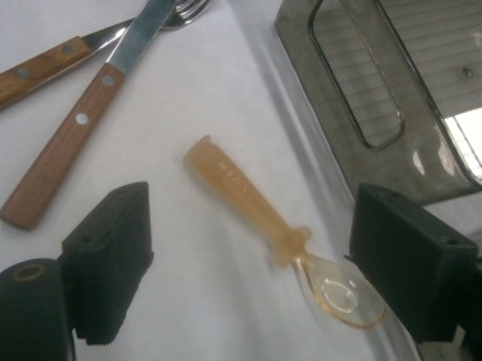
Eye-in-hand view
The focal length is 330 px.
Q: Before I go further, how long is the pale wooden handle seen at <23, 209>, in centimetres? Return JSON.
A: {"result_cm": 9.7}
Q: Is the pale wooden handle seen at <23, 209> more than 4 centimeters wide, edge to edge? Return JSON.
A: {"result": false}
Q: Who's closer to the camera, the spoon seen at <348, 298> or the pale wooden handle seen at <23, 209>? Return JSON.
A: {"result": "pale wooden handle"}
